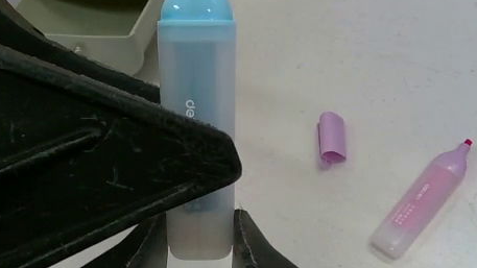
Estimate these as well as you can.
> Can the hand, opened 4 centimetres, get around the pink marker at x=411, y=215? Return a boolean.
True
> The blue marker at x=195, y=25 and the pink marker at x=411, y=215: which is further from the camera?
The pink marker.
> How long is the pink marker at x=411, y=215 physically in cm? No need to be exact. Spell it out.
Ten centimetres.
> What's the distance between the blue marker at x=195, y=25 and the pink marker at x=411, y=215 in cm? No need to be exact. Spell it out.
Twenty-three centimetres.
